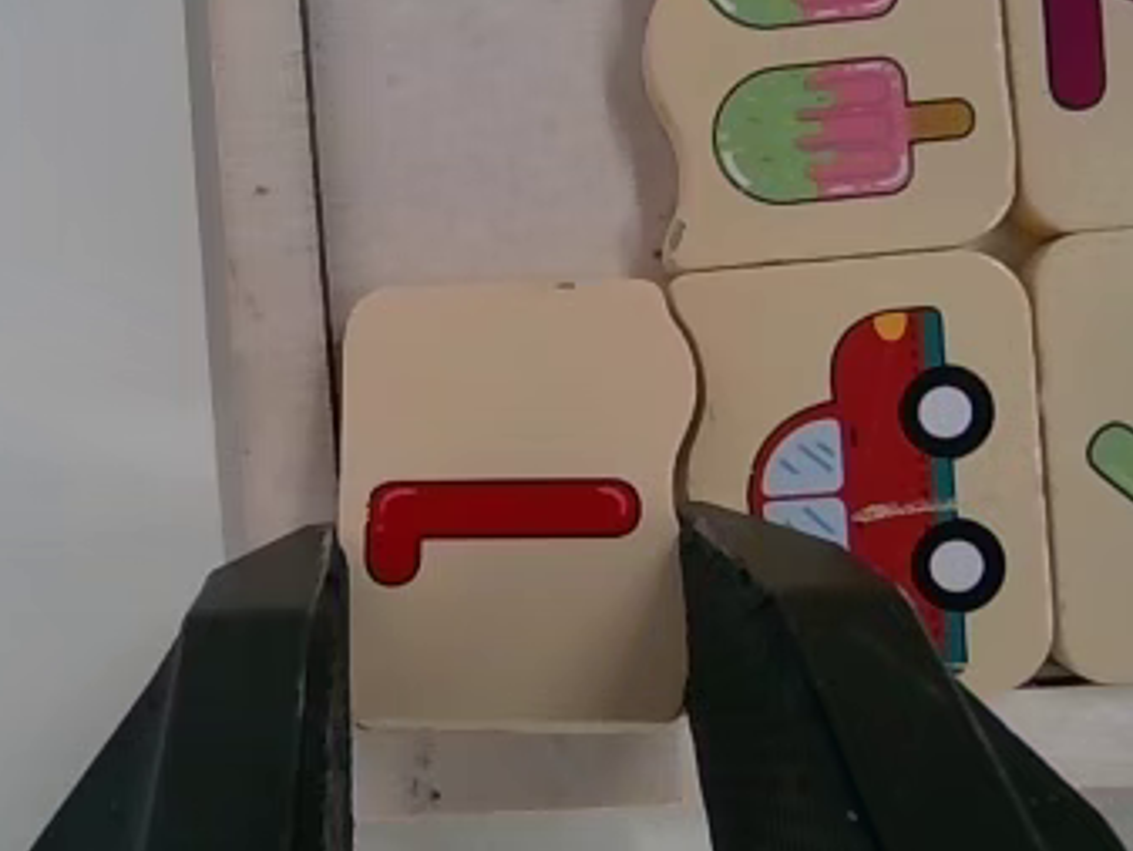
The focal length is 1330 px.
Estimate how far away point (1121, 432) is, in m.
0.107
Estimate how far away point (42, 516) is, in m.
0.117
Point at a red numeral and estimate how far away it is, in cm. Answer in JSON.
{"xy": [526, 506], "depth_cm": 10.0}
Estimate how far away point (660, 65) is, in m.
0.108
